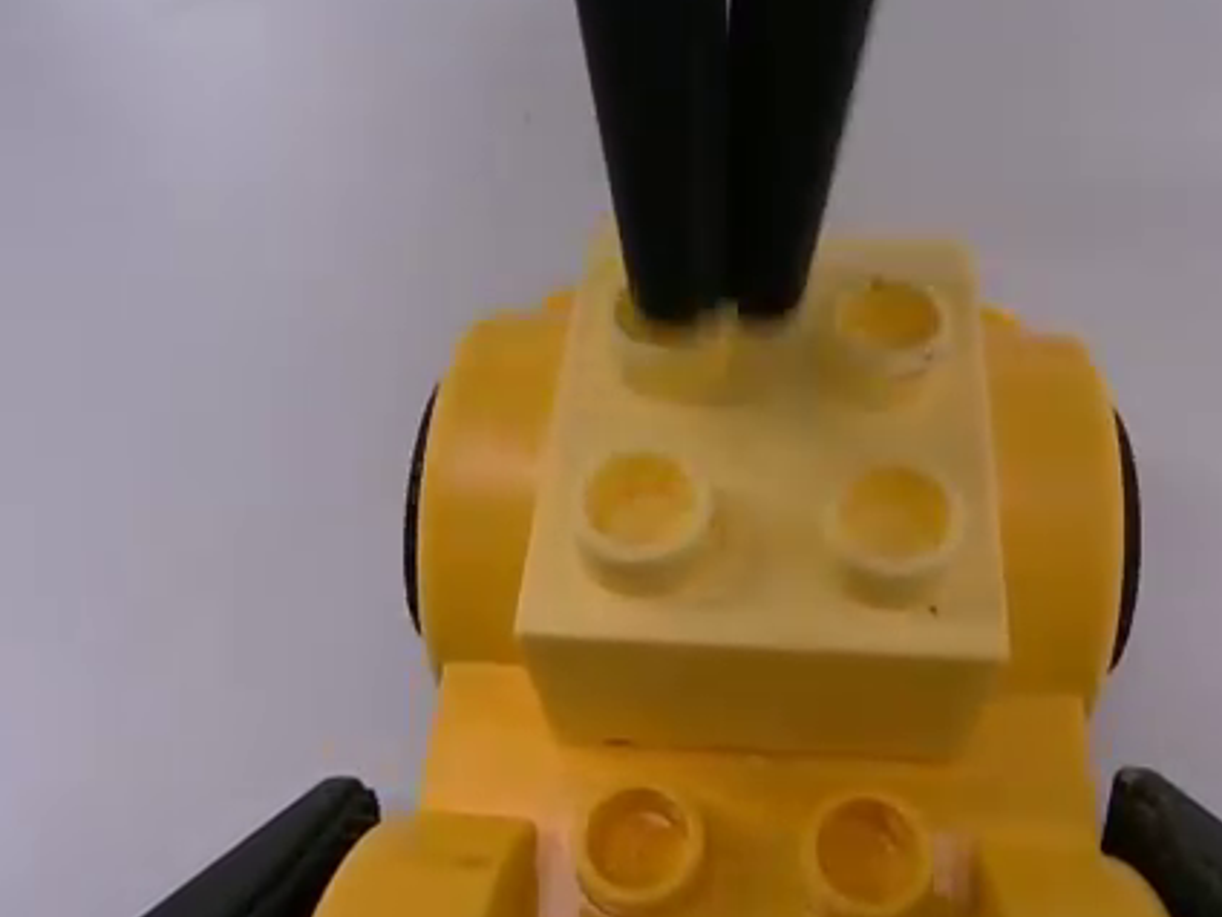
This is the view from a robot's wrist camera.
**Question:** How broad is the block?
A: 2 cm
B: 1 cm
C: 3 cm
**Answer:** C

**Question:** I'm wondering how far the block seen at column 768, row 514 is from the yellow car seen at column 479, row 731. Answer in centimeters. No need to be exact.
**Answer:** 3 cm

